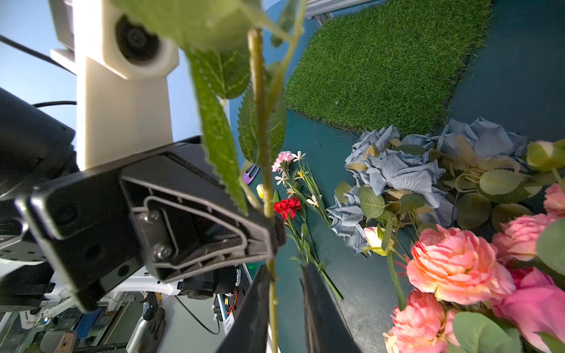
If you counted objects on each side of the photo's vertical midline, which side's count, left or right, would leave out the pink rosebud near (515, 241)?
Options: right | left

left

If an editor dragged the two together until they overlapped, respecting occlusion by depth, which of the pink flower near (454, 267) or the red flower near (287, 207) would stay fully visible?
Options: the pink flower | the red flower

the pink flower

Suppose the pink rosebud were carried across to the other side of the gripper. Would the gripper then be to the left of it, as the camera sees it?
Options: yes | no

no

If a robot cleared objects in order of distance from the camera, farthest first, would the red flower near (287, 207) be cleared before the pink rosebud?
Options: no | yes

yes

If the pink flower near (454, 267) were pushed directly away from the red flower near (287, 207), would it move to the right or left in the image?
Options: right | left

right

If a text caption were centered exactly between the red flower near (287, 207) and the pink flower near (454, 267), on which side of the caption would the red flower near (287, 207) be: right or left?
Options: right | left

left

